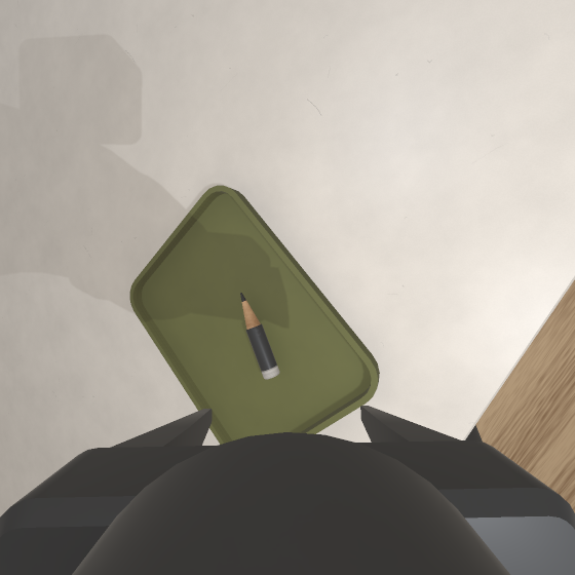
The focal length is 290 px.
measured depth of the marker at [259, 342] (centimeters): 27.0
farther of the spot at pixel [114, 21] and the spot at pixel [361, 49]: spot at pixel [114, 21]
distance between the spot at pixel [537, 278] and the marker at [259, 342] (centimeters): 21.9
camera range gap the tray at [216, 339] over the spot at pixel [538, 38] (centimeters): 11.9
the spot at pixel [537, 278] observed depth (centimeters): 20.0
